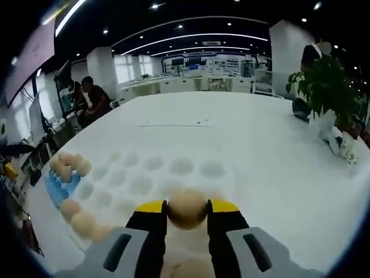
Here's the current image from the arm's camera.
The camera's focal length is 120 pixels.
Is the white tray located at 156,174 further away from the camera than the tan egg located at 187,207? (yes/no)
yes

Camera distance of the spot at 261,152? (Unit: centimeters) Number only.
24.9

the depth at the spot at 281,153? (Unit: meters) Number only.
0.236

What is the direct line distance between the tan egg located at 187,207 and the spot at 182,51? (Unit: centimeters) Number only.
712.1

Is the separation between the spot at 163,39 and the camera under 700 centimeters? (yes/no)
yes

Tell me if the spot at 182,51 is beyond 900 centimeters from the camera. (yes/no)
no

